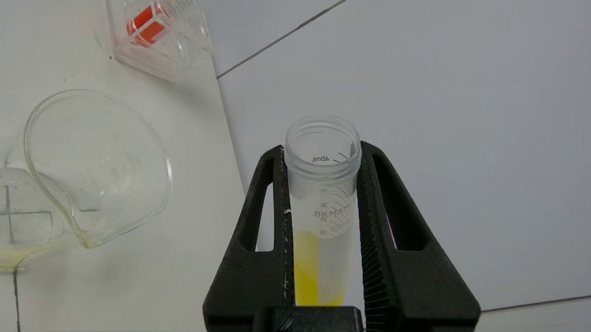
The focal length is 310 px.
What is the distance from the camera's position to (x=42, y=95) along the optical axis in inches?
9.77

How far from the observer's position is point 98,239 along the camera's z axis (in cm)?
23.6

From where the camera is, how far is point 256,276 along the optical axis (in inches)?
3.01

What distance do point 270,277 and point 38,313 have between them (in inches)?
8.24

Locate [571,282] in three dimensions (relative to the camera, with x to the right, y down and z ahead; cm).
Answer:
(25.3, 10.7, 28.3)

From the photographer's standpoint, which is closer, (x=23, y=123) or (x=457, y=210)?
(x=23, y=123)

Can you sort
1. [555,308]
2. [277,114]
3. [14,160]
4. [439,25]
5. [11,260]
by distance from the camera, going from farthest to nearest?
[277,114], [439,25], [555,308], [14,160], [11,260]

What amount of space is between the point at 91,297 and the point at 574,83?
453 mm

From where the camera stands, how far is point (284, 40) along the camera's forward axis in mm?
445

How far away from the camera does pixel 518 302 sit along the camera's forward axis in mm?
300

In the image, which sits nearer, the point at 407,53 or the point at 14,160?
the point at 14,160

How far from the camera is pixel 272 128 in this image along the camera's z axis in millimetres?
442

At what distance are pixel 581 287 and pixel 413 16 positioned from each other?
0.322 metres

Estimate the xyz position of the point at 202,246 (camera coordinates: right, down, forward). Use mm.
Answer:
(-101, 87, 337)

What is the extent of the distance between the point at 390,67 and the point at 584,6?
181mm

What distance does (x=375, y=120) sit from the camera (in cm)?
37.8

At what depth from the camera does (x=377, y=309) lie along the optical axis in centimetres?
7.8

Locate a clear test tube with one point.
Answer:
(323,202)
